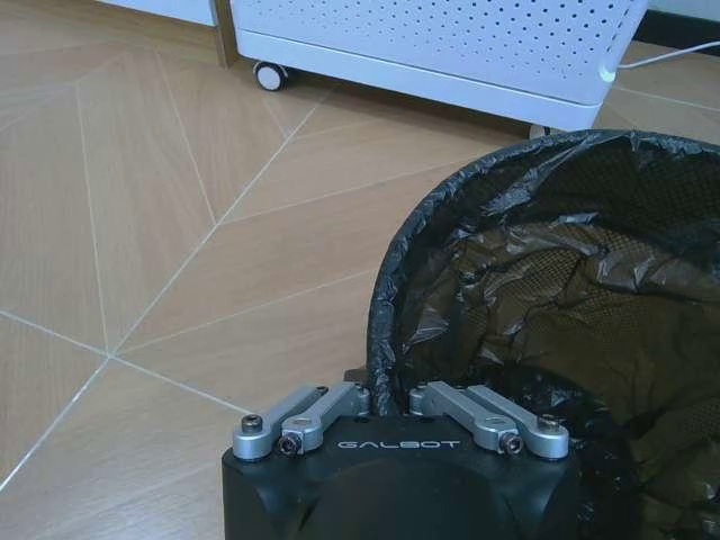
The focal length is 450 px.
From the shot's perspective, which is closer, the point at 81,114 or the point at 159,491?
the point at 159,491

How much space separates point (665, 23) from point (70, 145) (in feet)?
3.745

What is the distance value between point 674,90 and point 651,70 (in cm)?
7.6

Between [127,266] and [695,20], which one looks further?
[695,20]

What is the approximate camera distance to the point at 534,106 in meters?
0.610

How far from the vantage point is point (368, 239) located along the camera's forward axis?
1.830 ft

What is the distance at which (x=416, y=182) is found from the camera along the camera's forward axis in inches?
24.73

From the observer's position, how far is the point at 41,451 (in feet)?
1.255

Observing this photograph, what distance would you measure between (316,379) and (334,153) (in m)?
0.363

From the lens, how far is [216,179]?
0.614m

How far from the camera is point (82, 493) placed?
363mm

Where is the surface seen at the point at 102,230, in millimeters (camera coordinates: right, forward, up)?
(-323, 546, 57)

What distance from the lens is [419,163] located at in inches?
25.80

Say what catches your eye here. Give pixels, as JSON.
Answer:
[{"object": "bin", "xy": [563, 293]}]

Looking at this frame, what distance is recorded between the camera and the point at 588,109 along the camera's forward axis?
592mm

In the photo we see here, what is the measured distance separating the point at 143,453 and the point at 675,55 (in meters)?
1.166

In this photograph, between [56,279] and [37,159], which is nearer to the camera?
[56,279]

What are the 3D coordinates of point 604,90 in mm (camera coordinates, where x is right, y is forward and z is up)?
(317, 576, 243)
